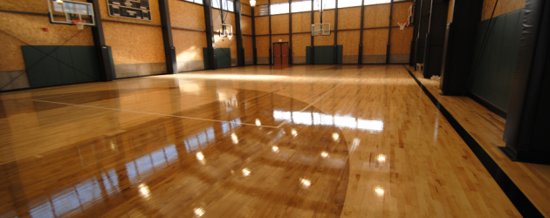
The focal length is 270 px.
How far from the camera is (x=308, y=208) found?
221 centimetres

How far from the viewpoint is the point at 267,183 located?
2631 millimetres

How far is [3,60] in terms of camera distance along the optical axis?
9766 millimetres

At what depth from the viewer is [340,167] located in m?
2.92

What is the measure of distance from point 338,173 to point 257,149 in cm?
114

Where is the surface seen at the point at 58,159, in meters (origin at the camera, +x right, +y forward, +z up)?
(-2.68, 3.40, -0.62)

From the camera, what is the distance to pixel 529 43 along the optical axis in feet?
9.43

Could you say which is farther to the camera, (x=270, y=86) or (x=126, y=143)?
(x=270, y=86)

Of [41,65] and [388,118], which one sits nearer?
[388,118]

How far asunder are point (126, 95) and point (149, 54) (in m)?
7.93

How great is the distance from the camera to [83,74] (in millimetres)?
12398

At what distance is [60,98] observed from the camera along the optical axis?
8047 millimetres

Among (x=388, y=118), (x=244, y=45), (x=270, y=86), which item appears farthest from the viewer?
(x=244, y=45)

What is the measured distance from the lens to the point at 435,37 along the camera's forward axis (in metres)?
10.3

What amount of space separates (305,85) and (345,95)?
2.36 metres

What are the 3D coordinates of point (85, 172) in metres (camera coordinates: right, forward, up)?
(-2.08, 3.02, -0.70)

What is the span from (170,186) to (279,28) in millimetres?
22494

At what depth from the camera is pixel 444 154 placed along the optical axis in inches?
126

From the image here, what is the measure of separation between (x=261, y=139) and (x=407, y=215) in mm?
2202

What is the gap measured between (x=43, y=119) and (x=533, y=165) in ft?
25.9

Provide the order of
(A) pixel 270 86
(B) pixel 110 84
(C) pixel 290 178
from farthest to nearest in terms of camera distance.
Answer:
1. (B) pixel 110 84
2. (A) pixel 270 86
3. (C) pixel 290 178

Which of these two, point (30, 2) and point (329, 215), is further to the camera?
point (30, 2)

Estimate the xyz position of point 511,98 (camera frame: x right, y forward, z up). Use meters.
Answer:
(2.73, 3.16, 0.12)
